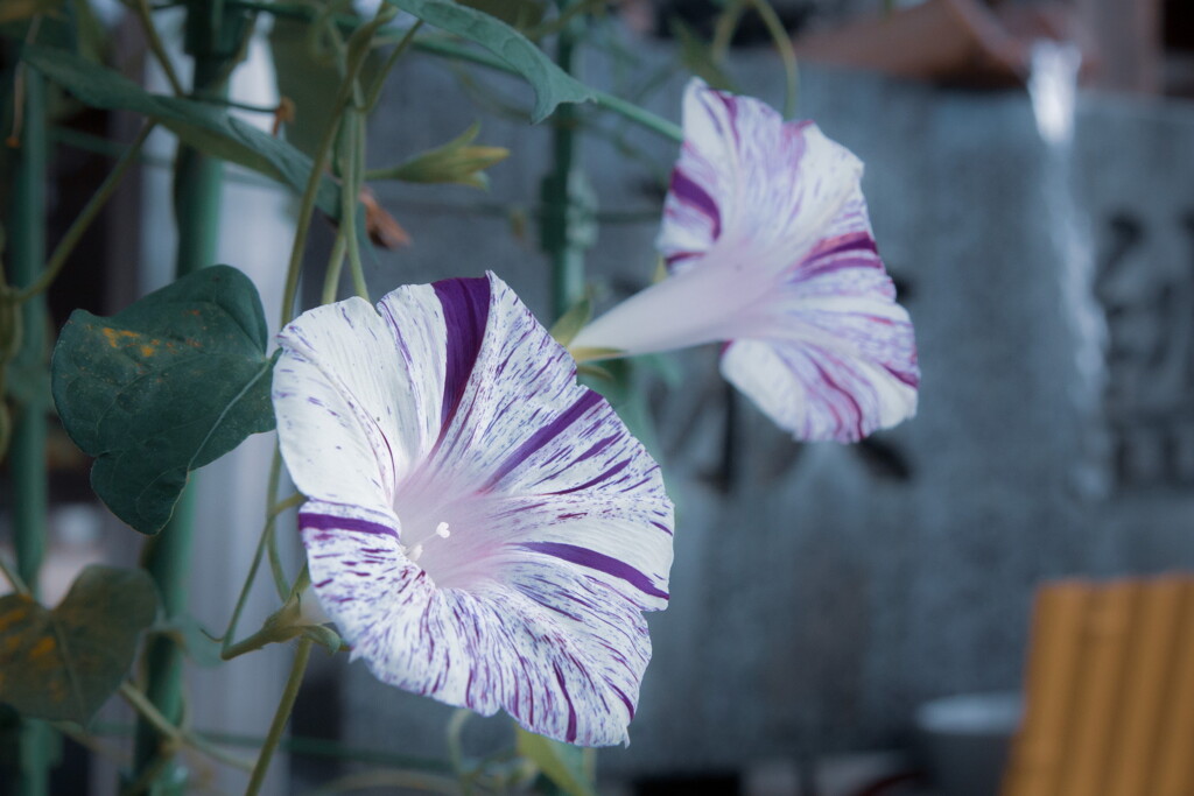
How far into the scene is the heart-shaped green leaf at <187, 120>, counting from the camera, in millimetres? Its depth is about 349 mm.
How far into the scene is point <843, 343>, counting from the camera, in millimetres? Its depth is about 388 mm.
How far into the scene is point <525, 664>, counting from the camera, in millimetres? Its depth is about 273 mm.
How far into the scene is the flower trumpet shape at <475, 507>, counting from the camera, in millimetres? Its depth is about 298 mm.
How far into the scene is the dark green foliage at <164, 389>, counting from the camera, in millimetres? Its depth is about 301 mm.
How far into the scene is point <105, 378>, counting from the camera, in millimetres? Its depth is about 300 mm.
